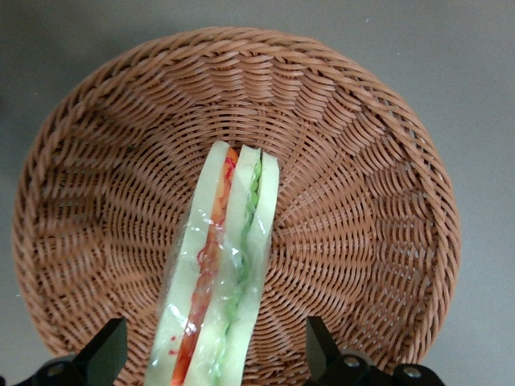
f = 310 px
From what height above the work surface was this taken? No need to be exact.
249 mm.
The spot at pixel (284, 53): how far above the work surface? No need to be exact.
50 mm.
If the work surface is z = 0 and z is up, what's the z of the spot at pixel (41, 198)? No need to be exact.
56 mm.
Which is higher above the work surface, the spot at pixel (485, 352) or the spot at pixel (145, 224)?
The spot at pixel (145, 224).
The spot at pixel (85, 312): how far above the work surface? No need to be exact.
42 mm.
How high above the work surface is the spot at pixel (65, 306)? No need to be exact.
50 mm.
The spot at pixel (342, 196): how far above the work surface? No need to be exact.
17 mm.
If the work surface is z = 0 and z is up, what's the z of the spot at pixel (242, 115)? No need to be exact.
18 mm.
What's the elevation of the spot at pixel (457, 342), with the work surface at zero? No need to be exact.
0 mm.
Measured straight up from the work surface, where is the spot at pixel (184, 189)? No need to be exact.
21 mm.
